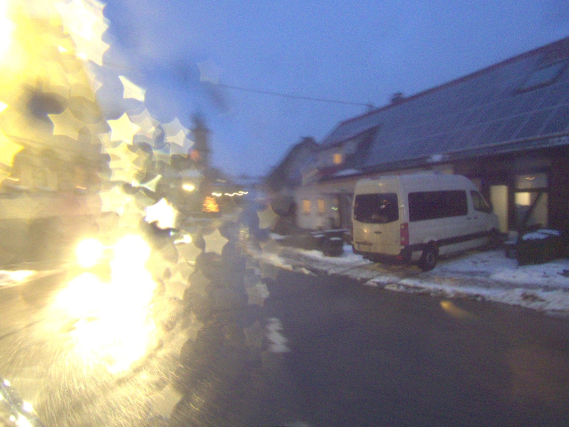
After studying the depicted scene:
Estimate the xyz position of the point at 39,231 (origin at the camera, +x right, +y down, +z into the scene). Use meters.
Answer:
(-9.34, 0.65, 13.54)

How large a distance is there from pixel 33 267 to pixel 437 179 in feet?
42.6

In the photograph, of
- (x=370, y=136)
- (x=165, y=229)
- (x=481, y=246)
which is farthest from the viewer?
(x=165, y=229)

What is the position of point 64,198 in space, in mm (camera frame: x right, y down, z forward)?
(-9306, -620, 15012)

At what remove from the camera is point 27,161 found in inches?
509

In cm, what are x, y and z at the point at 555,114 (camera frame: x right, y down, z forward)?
(863, -308, 1127)

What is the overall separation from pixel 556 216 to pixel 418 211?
5.27 meters

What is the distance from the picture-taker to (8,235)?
38.8 feet

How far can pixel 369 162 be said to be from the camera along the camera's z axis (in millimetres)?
18848

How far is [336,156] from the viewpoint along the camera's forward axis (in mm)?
23571

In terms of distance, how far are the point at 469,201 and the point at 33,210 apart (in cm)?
1511

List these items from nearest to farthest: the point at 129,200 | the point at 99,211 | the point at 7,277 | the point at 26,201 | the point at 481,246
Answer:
the point at 7,277, the point at 481,246, the point at 26,201, the point at 99,211, the point at 129,200

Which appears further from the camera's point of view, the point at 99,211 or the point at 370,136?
the point at 370,136

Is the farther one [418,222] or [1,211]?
[1,211]

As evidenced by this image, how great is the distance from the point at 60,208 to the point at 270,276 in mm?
17820

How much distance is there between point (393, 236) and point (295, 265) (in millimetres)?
3494

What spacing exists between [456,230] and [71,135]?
15807 millimetres

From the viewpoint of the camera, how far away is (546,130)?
10937 mm

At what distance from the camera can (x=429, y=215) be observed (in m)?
9.63

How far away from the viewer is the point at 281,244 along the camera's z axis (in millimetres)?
18339

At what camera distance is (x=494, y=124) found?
42.4 ft

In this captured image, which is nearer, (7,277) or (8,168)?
(7,277)

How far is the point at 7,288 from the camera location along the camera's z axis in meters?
8.38
